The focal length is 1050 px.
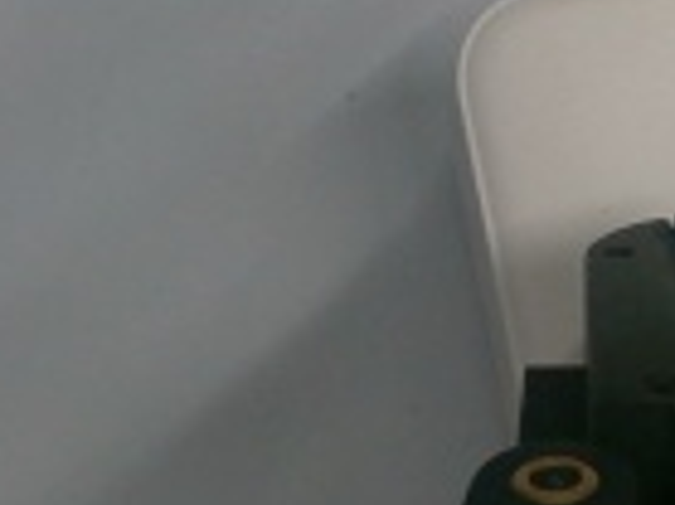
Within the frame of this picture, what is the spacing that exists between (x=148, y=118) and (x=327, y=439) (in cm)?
4.9

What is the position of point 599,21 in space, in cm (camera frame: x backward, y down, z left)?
(-11.4, -2.6, -2.9)

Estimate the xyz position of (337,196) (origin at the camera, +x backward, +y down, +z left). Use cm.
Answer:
(-14.3, -0.7, -0.1)

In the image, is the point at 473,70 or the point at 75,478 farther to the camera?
the point at 75,478

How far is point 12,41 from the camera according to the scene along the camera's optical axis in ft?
0.498

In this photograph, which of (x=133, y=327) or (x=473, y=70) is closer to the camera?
(x=473, y=70)

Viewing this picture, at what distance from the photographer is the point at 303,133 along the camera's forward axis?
5.71 inches

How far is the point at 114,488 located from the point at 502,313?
0.056 m

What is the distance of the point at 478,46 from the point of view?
0.116 m

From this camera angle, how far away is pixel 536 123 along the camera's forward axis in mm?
113

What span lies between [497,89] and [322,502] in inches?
2.21

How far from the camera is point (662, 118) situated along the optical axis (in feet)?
0.366

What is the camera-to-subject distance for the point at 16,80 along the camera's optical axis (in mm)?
150

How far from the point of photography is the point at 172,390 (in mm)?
139

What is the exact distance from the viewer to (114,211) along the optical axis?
14.5 cm

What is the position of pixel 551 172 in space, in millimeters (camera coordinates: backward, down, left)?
(-112, -9, -23)

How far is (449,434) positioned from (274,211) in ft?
0.122

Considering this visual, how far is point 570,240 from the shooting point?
0.110 m

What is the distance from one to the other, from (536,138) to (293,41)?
47 millimetres

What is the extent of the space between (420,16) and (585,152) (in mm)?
44

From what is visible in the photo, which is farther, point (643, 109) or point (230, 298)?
point (230, 298)
